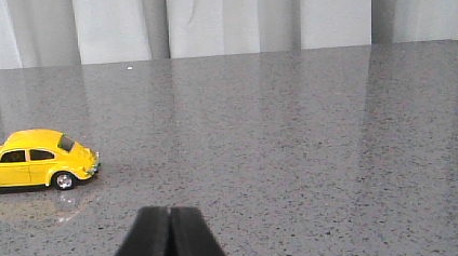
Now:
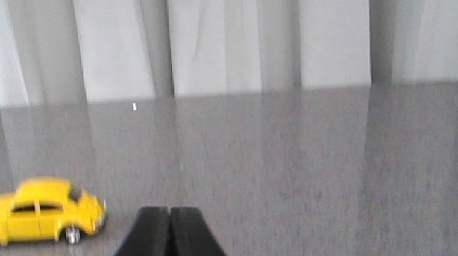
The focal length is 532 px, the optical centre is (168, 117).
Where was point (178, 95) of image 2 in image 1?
[174, 57]
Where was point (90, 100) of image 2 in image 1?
[84, 63]
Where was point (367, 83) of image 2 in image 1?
[368, 43]
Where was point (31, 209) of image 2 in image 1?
[22, 158]
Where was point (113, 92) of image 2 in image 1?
[108, 54]
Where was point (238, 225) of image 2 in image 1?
[235, 172]
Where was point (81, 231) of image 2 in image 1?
[73, 177]
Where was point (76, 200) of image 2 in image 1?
[68, 150]
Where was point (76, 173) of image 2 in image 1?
[68, 127]
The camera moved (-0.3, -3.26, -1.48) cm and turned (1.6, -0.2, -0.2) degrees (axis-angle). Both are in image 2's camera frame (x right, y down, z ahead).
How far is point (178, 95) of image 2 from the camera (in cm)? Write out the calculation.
Same point in image 1: (174, 57)
Lens distortion: small
Without the rotation = (174, 57) rotated by (-1.6, 0.2, 0.2) degrees = (176, 72)
Parallax in y = 72 - 95 = -23 px
Pixels from centre = 72 - 117 = -45 px
Depth = (focal length * move down - pixels from centre * move ahead) / parallax = (532 * (-3.26) - (-45) * (-1.48)) / (-23) = (-1734.32 - 66.6) / (-23) = -1800.92 / (-23) = 78.3 cm
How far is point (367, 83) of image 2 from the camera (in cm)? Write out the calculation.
Same point in image 1: (368, 43)
Lens distortion: small
Without the rotation = (368, 43) rotated by (-1.6, 0.2, 0.2) degrees = (370, 59)
Parallax in y = 59 - 83 = -24 px
Pixels from centre = 59 - 117 = -58 px
Depth = (focal length * move down - pixels from centre * move ahead) / parallax = (532 * (-3.26) - (-58) * (-1.48)) / (-24) = (-1734.32 - 85.84) / (-24) = -1820.16 / (-24) = 75.8 cm
